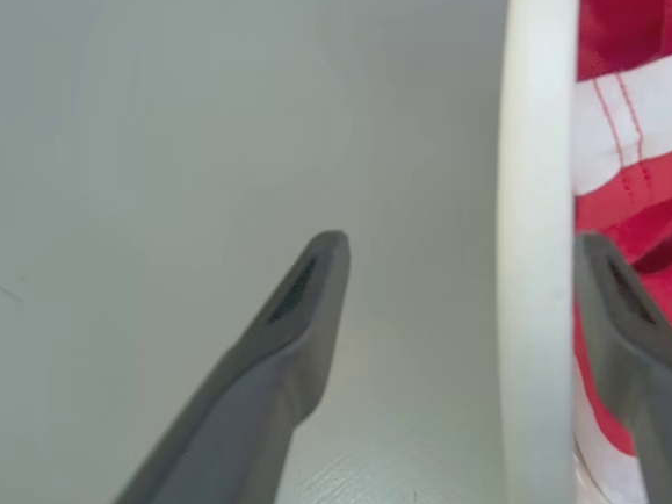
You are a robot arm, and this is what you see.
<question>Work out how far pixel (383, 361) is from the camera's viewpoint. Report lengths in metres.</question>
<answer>0.207 metres</answer>
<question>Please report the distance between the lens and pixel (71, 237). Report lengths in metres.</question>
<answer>0.240 metres</answer>
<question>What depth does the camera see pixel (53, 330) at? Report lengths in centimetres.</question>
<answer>24.2 centimetres</answer>
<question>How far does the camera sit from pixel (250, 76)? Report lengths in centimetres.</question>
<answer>22.6 centimetres</answer>
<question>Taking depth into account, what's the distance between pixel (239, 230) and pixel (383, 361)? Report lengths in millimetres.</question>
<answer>75 millimetres</answer>
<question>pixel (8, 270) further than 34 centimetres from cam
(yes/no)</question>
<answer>no</answer>
